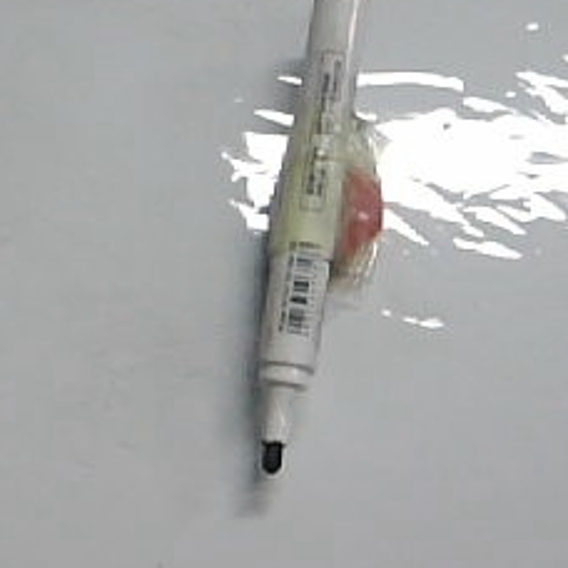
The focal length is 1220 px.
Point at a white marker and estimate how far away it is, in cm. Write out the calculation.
Position in the image: (305, 220)
Endpoints: (272, 210), (339, 219)
Apparent span = √((339 - 272)² + (219 - 210)²) = 68 px
Real span ≈ 1.7 cm
Depth = focal length × real span / apparent span = 1220 × 1.7 / 68 = 30.5 cm
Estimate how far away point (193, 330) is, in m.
0.323
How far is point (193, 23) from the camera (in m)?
0.356
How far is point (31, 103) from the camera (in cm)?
34.5
